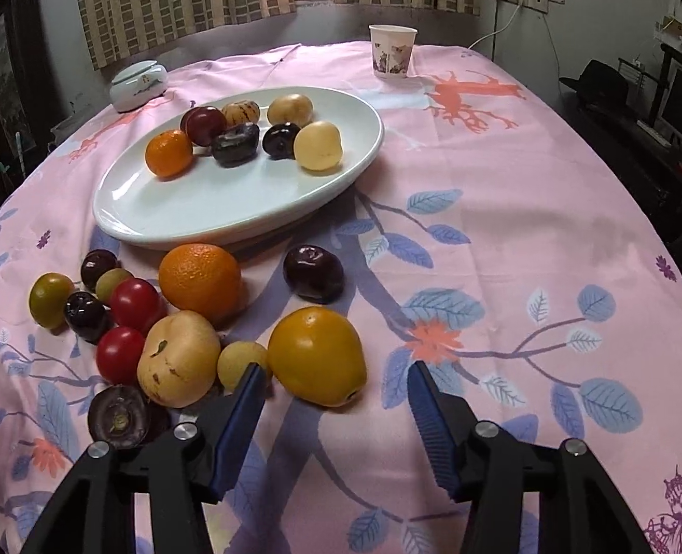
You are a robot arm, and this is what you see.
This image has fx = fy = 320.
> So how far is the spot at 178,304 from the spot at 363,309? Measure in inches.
3.7
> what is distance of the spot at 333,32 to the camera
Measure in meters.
0.908
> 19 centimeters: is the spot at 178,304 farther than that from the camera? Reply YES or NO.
NO
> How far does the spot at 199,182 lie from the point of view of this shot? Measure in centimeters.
24.6
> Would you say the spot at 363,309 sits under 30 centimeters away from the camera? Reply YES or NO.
YES
